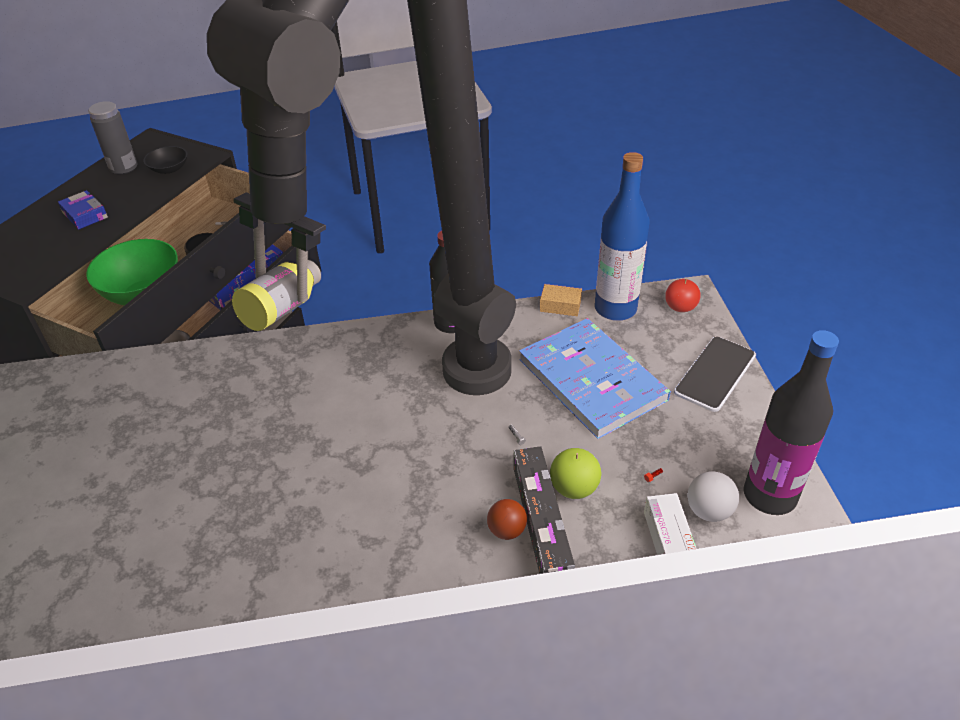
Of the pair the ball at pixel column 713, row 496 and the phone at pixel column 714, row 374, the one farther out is the phone.
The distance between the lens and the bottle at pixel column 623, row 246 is 54 inches.
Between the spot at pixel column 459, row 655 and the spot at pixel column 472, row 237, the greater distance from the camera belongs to the spot at pixel column 472, row 237.
